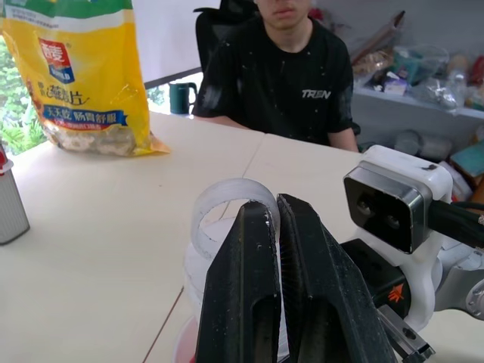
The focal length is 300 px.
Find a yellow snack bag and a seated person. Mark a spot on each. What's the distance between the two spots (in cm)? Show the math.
Yellow snack bag: at (75, 75), depth ≈ 40.5 cm
Seated person: at (291, 67), depth ≈ 86.7 cm
Offset in the image plane ≈ 41.9 cm
Depth offset = 86.7 - 40.5 = 46.2 cm
Total distance = √(offset in the image plane² + depth offset²) = √(41.9² + 46.2²) = 62.4 cm
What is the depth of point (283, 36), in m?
0.819
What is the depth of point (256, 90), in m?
0.891
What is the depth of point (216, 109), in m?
0.880
